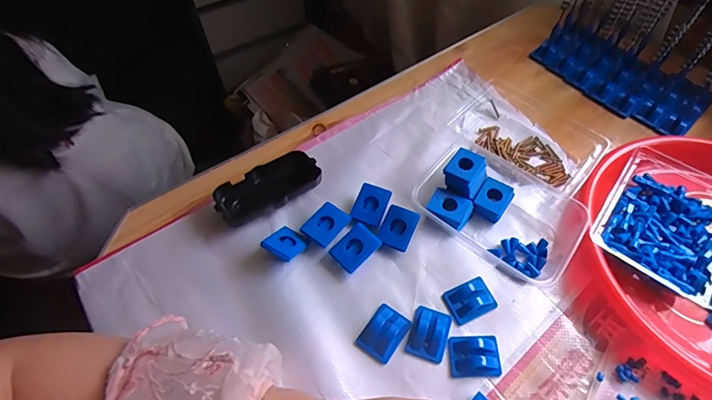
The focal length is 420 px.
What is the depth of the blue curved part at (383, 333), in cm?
37.5
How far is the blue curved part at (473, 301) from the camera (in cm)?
40.0
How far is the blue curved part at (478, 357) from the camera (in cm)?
36.7
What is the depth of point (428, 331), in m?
0.372
